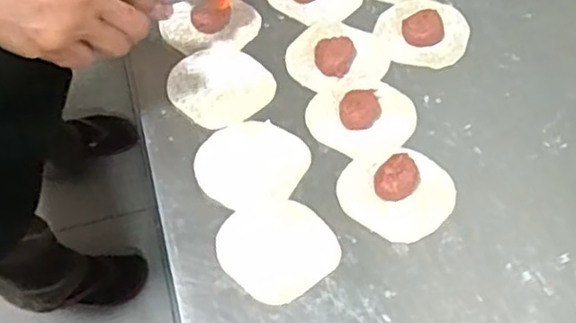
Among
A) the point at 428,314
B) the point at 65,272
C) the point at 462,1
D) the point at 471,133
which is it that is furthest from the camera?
the point at 65,272

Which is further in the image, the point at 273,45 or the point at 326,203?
the point at 273,45

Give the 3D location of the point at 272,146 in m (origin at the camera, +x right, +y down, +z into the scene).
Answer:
(-0.013, -0.013, 0.548)

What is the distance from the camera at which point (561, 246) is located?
50.7 cm

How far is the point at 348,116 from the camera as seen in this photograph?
54.6 cm

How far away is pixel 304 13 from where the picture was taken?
620 mm

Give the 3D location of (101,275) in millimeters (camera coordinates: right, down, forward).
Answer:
(-337, 206, 1249)

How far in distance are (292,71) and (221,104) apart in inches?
2.72

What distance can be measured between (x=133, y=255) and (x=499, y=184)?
2.918 ft

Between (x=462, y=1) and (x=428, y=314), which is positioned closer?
(x=428, y=314)

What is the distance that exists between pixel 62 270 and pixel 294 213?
803 millimetres

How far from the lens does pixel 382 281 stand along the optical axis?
0.497 metres

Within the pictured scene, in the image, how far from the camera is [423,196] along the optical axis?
52.6 cm

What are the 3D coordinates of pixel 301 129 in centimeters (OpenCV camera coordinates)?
(1.2, -2.7, 55.7)

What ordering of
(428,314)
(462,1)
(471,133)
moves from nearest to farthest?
1. (428,314)
2. (471,133)
3. (462,1)

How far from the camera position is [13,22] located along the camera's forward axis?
0.434 meters

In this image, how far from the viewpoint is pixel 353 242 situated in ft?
1.674

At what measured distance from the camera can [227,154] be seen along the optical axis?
0.541 m

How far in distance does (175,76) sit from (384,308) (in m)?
0.260

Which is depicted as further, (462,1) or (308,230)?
(462,1)

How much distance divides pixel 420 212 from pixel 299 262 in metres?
0.103

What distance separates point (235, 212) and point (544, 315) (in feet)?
0.786

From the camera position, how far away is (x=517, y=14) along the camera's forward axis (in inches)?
24.37
